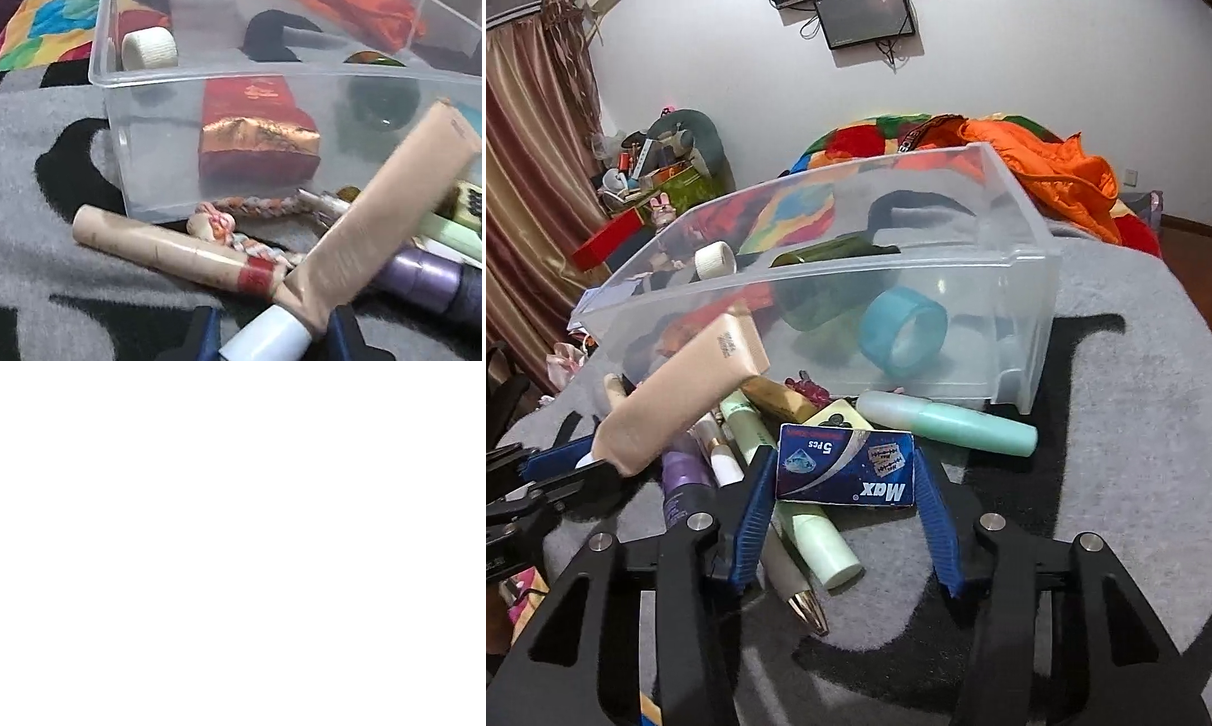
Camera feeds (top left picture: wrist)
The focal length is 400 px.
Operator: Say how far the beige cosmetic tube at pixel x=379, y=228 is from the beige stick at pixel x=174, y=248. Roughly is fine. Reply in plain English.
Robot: Straight-line distance, the beige cosmetic tube at pixel x=379, y=228 to the beige stick at pixel x=174, y=248: 7 centimetres.
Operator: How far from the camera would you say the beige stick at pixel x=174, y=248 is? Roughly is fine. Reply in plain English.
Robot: The beige stick at pixel x=174, y=248 appears at a camera distance of 14 centimetres.
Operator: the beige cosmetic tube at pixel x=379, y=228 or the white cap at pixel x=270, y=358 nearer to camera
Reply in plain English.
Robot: Depth-wise, of the beige cosmetic tube at pixel x=379, y=228 and the white cap at pixel x=270, y=358, the nearer is the white cap.
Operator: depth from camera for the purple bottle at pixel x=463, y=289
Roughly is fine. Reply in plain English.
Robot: The purple bottle at pixel x=463, y=289 has a depth from the camera of 14 centimetres.
